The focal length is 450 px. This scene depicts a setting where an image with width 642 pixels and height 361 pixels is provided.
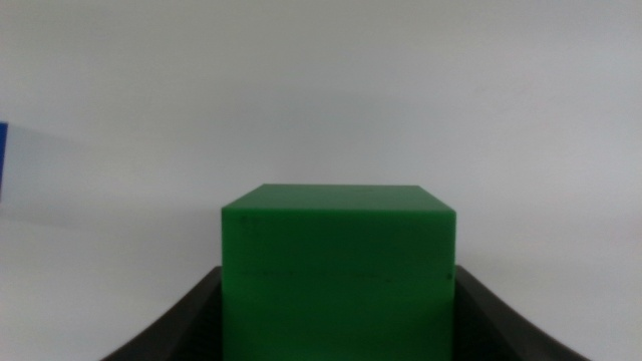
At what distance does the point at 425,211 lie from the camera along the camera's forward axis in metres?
0.099

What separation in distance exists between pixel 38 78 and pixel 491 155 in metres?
0.262

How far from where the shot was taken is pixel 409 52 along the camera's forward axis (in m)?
0.256

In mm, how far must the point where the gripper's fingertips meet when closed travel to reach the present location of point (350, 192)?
35

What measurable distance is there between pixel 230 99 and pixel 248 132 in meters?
0.022

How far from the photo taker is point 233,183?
0.258m

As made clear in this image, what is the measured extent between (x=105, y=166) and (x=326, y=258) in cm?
20.4

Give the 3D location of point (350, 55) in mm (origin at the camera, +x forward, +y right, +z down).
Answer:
(259, 20, -73)

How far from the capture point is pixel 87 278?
258mm

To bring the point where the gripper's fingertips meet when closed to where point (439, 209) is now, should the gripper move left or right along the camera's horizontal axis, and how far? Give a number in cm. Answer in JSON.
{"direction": "right", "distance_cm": 2.0}

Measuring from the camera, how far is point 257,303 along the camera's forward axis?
0.101 meters

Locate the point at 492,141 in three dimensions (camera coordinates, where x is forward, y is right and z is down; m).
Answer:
(0.251, 0.098, -0.023)

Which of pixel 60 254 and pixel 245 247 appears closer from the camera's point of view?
pixel 245 247

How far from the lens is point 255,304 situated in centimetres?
10.1

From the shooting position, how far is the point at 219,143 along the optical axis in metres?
0.260

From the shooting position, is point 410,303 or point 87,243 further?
point 87,243

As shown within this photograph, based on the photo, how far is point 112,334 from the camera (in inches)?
10.14

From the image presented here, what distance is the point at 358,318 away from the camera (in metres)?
0.101

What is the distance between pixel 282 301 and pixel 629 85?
0.245m

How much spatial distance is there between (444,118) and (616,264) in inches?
4.80

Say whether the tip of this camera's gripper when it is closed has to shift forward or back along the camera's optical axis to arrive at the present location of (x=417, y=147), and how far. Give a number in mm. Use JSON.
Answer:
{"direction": "forward", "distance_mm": 134}

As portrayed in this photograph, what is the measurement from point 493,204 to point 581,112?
0.069 meters

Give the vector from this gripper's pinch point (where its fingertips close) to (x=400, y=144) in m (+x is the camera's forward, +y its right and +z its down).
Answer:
(0.135, 0.041, -0.053)

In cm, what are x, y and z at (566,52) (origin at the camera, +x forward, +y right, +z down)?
(25.0, 13.8, -7.2)

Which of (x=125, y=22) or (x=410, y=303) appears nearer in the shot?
(x=410, y=303)
